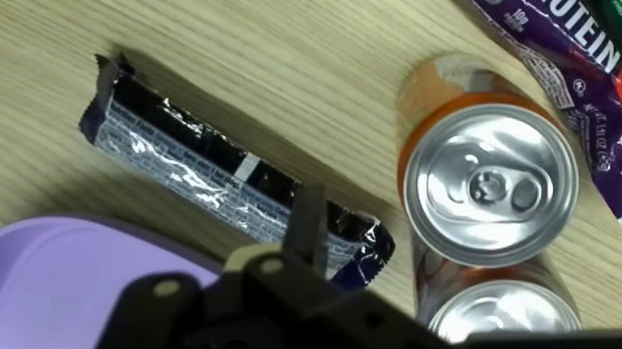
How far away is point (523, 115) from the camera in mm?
169

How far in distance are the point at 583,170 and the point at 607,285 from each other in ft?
0.21

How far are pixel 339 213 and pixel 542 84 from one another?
0.367 ft

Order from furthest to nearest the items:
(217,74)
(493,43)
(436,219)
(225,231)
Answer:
(225,231)
(217,74)
(493,43)
(436,219)

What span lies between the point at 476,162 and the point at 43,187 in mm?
230

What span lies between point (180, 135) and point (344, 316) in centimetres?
20.0

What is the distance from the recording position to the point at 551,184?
0.17 m

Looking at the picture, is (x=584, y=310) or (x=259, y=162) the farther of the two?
(x=584, y=310)

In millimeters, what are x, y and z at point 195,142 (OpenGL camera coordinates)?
(-52, 15, -277)

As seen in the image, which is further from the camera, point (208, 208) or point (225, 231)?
point (225, 231)

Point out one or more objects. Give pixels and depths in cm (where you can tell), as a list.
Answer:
- purple-wrapped bar (559,48): 23.2 cm
- orange can (490,185)

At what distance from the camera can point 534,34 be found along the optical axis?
0.23 meters

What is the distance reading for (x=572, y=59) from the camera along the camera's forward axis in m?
0.23

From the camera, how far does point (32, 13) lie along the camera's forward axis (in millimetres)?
285

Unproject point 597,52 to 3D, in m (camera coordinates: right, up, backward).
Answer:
(0.116, 0.050, -0.228)

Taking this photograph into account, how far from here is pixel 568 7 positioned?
22.9 cm

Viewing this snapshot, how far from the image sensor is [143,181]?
306 millimetres

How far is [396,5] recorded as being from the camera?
10.33 inches
